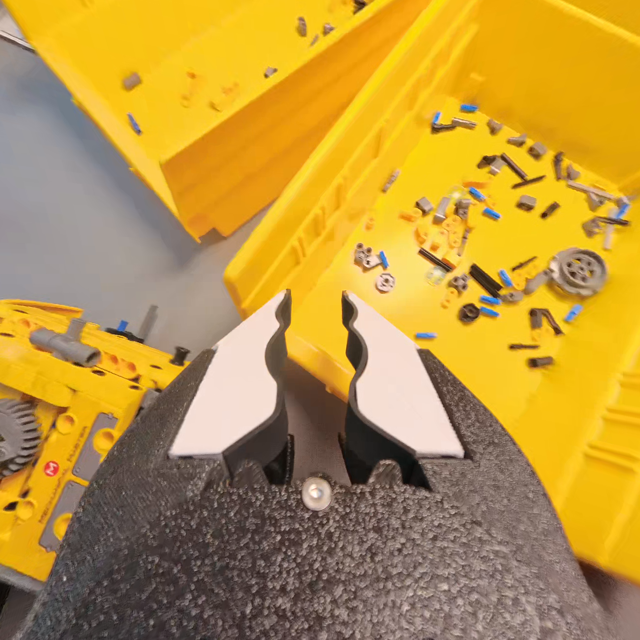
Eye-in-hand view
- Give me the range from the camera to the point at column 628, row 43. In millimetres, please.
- 173 mm
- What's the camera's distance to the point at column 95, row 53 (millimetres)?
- 226 mm
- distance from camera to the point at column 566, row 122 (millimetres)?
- 220 mm
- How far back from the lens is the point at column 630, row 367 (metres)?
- 0.156 m
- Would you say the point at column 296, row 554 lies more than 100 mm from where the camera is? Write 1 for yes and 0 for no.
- 0
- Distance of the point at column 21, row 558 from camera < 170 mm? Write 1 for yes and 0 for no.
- 1
